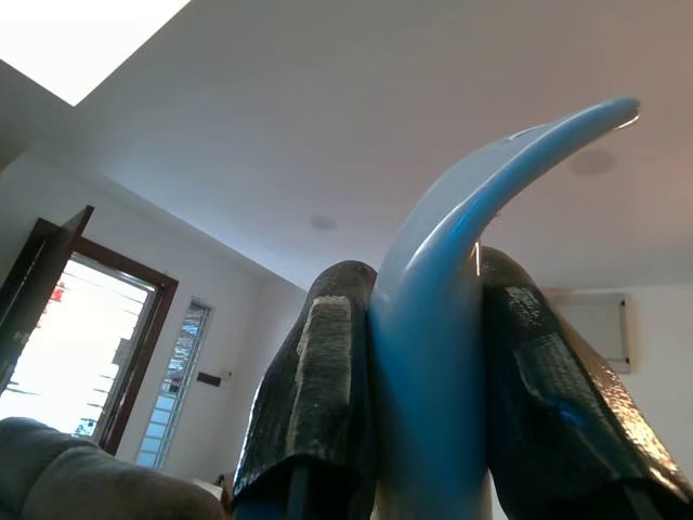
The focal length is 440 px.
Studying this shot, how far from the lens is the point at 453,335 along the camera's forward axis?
0.066m

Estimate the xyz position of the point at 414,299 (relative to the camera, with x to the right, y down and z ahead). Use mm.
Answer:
(10, 7, 66)

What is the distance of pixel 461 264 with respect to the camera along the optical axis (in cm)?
6.7

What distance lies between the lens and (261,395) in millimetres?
60

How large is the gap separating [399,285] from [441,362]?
1.3 cm

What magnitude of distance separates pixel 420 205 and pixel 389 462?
0.046 m

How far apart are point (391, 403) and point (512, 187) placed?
0.127ft

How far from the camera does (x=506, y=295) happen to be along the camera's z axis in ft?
0.230

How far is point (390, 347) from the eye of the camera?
0.067 meters

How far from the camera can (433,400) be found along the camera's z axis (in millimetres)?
66

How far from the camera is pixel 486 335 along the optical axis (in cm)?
6.8

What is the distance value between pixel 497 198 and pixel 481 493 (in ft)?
0.158

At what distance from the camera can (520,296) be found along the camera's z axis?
7.0 centimetres

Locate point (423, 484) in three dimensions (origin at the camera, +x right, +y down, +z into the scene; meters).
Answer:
(0.012, 0.036, 0.069)

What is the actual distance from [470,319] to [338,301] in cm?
2.1

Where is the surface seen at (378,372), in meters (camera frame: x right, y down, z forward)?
(0.005, 0.018, 0.069)

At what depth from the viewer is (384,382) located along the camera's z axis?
0.068 meters

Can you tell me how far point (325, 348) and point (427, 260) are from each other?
2.0 cm
